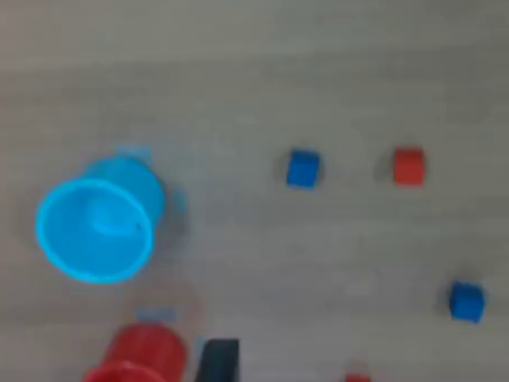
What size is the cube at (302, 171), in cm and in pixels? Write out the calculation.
True span ≈ 3.4 cm
Opposite edges: (301, 188), (305, 151)
Span in the image = sqrt((305 - 301)^2 + (188 - 151)^2) = 37 px
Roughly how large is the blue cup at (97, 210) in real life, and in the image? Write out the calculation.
True span ≈ 9.7 cm
Opposite edges: (77, 177), (136, 272)
Span in the image = sqrt((136 - 77)^2 + (272 - 177)^2) = 112 px
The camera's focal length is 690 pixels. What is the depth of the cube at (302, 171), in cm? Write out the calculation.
Depth = focal length * true span / span in the image = 690 * 3.4 / 37 = 63.4 cm
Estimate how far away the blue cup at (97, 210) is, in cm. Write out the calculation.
Depth = focal length * true span / span in the image = 690 * 9.7 / 112 = 59.8 cm
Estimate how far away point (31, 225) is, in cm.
67.0
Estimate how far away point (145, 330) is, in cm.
68.5
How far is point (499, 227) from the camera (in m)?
0.64
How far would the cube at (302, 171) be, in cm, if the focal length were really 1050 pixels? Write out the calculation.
Depth = focal length * true span / span in the image = 1050 * 3.4 / 37 = 96.5 cm
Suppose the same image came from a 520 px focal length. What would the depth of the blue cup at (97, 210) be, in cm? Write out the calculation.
Depth = focal length * true span / span in the image = 520 * 9.7 / 112 = 45.0 cm
